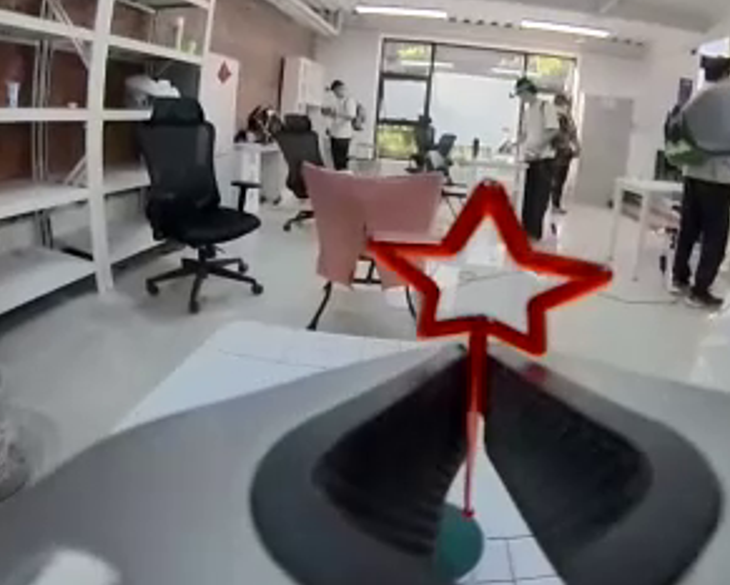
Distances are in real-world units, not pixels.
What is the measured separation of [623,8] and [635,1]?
6.98 inches

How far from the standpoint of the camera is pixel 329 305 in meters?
2.311

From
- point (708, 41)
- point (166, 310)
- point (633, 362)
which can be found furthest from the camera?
point (708, 41)

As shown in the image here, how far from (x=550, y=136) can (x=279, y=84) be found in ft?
12.368

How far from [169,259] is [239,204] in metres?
0.734

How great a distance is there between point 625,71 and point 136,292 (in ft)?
18.545

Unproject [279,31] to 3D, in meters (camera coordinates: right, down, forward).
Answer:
(-1.341, -3.382, 4.390)

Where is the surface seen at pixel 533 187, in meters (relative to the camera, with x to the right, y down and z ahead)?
(1.596, -0.960, 3.288)

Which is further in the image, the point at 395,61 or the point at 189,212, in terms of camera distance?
the point at 395,61

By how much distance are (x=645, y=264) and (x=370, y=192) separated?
2.736 m

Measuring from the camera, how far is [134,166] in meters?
2.640

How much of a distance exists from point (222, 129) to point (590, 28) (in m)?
4.322

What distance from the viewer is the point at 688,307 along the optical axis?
2.078m

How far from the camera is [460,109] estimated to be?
426.3 centimetres

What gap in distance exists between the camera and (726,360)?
1.541m

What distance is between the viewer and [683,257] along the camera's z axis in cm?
222.8

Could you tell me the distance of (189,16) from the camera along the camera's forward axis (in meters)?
2.450

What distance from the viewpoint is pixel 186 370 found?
64.5 centimetres

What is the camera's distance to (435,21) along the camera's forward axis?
387.0cm

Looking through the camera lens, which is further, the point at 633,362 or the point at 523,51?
the point at 523,51

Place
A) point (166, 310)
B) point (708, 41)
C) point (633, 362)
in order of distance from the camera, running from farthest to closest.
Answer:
point (708, 41), point (166, 310), point (633, 362)

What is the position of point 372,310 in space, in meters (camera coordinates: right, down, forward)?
(0.042, 0.103, 2.279)

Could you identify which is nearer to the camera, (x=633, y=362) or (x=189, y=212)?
(x=633, y=362)
